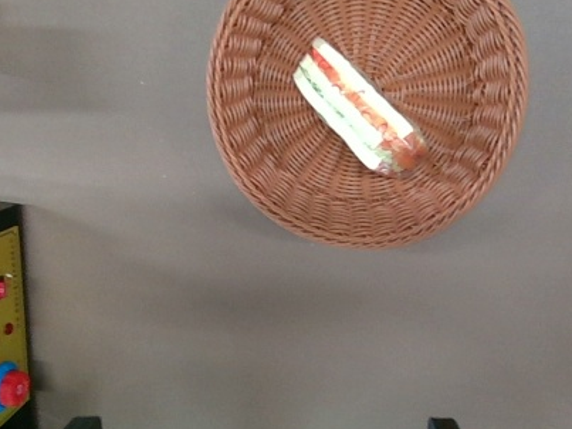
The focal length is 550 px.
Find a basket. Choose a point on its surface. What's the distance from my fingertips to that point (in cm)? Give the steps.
Where the fingertips would meet: pixel (269, 426), depth ≈ 16.3 cm
Basket: pixel (278, 144), depth ≈ 57.0 cm
Forward = object depth - fingertip depth = 57.0 - 16.3 = 40.7 cm
Right of the fingertips ≈ -2.1 cm
Down from the fingertips ≈ -16.2 cm
Straight-line distance = √(forward² + right² + down²) = √(40.7² + (-2.1)² + (-16.2)²) = 43.9 cm
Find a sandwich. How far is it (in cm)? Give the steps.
Location: (358, 110)
Edge pixels: (335, 131), (375, 91)
Apparent size = √((375 - 335)² + (131 - 91)²) = 57 px
Actual size ≈ 4.8 cm
Depth = focal length × actual size / apparent size = 550 × 4.8 / 57 = 46.3 cm
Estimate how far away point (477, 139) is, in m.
0.53
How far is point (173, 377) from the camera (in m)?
0.68
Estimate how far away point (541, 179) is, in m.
0.56
